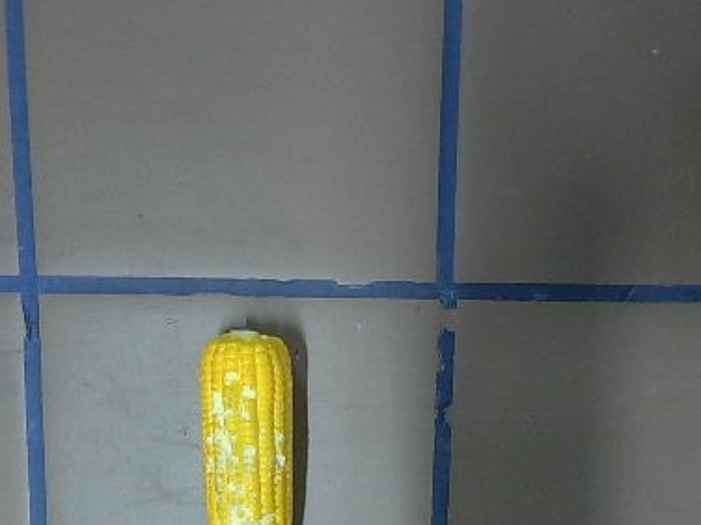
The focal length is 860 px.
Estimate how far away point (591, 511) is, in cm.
51.3
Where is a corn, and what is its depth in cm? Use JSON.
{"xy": [252, 483], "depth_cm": 47.6}
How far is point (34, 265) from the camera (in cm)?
49.6
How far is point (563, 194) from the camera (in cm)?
48.4
